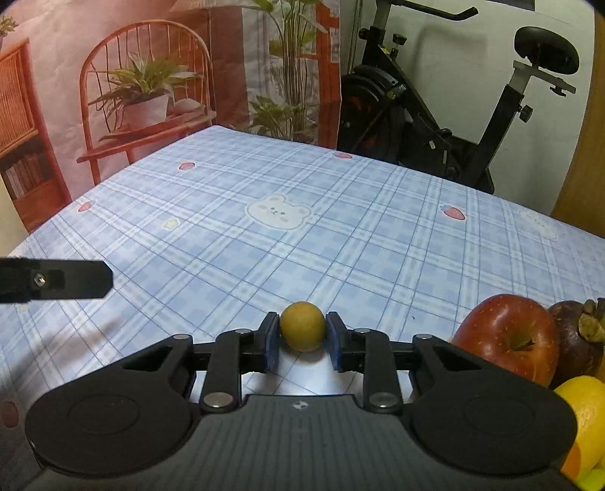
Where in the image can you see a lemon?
(582, 412)

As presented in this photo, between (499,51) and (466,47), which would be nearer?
(499,51)

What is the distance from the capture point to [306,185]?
1.004ft

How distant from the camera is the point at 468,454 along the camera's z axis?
3.5 cm

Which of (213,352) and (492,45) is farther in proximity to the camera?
(492,45)

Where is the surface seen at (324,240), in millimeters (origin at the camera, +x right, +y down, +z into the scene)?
(21, -7, 235)

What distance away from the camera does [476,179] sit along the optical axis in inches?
30.30

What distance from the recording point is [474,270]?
0.202 m

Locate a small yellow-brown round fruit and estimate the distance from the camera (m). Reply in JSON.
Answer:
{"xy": [301, 331], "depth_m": 0.132}

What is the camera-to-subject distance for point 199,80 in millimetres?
695

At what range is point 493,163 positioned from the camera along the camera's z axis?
0.896 meters

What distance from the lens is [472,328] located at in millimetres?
106

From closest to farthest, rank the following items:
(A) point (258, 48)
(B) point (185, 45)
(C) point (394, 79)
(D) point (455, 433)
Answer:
(D) point (455, 433) < (B) point (185, 45) < (A) point (258, 48) < (C) point (394, 79)

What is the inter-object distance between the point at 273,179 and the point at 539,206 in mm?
1068

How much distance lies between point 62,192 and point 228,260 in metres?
0.778

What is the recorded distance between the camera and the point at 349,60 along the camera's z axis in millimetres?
1094

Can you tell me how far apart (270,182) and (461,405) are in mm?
296

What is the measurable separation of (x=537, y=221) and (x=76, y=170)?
103.0 centimetres

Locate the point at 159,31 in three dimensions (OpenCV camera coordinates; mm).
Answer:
(-382, -599, 531)

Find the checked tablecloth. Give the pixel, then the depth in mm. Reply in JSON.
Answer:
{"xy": [265, 234], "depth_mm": 242}
